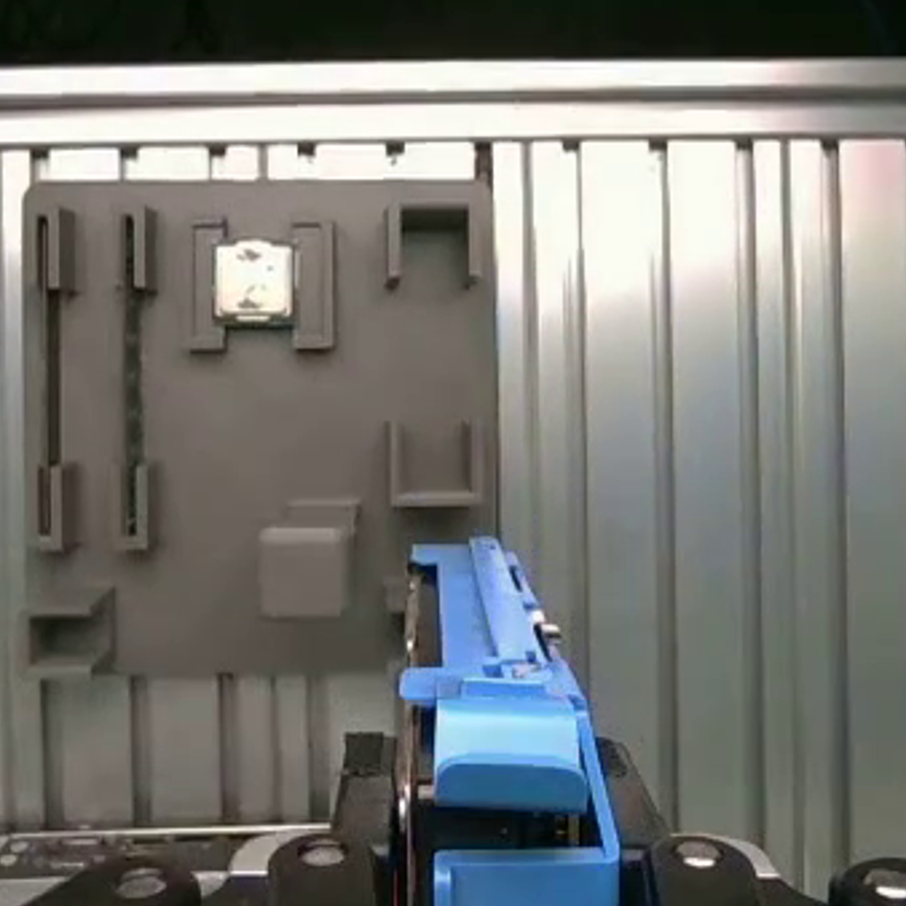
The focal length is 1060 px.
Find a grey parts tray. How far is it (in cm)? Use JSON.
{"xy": [261, 357], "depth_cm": 46.5}
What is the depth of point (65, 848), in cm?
44.5
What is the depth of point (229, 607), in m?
0.468
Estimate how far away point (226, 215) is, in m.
0.463
